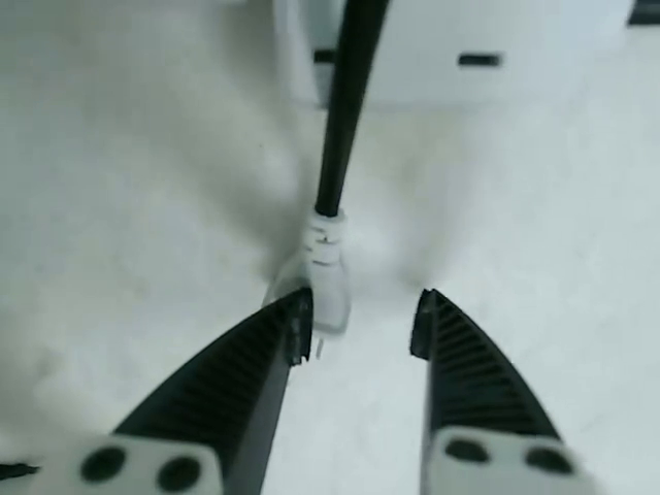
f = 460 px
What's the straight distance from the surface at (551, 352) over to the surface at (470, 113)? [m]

0.079 m

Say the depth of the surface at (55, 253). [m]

0.147 m

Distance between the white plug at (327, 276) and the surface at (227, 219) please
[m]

0.032 m

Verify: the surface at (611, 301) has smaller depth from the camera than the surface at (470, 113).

No

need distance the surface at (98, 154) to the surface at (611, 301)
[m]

0.144 m

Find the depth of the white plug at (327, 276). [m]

0.130 m

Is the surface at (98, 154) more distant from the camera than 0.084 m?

Yes

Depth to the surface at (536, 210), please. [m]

0.117 m

